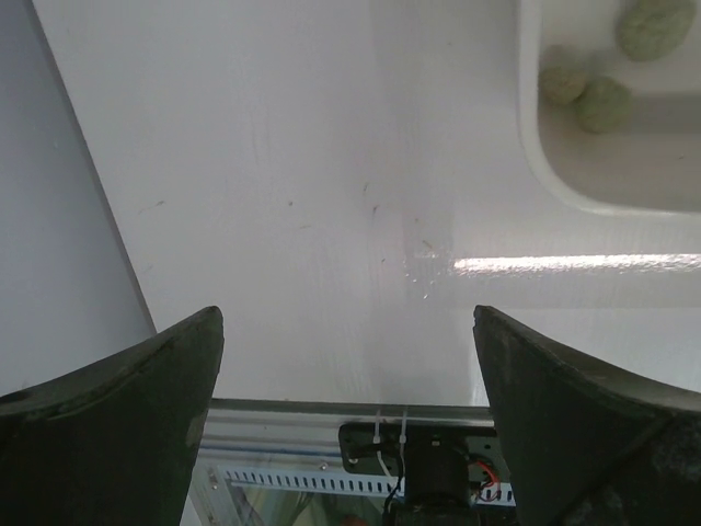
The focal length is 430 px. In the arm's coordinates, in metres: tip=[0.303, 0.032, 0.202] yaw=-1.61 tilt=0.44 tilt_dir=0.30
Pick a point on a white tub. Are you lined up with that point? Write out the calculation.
White tub: at (548, 181)
Spot straight below the gripper: (389, 176)
Error right in the image ≈ 0.089 m
Error up in the image ≈ 0.022 m
Image right, in the arm's axes = (cos(yaw), sin(yaw)) = (cos(-1.61), sin(-1.61)) = (-0.039, -0.999)
Image up, in the arm's axes = (-sin(yaw), cos(yaw)) = (0.999, -0.039)
Move = error right × image right + error up × image up = 0.089 × (-0.039, -0.999) + 0.022 × (0.999, -0.039) = (0.019, -0.090) m
Target = tip + move = (0.303, 0.032) + (0.019, -0.090) = (0.322, -0.058) m
Length of the move = √(0.019² + (-0.090)²) = 0.092 m
Lined up (within 0.02 m)? 0.092 ≥ 0.02, so no
